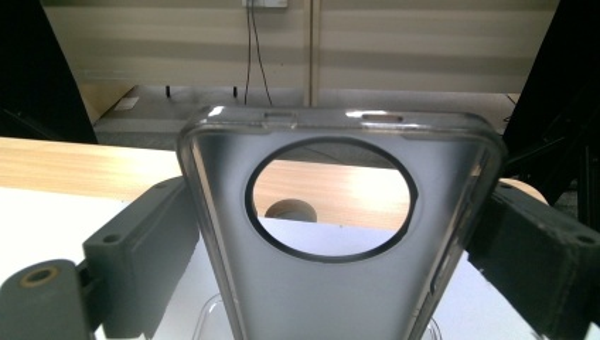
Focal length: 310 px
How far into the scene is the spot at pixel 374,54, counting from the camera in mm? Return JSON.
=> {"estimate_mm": 1230}
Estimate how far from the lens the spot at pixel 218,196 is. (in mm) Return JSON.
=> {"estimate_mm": 72}
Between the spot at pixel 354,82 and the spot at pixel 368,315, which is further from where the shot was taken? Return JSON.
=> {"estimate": "spot at pixel 354,82"}
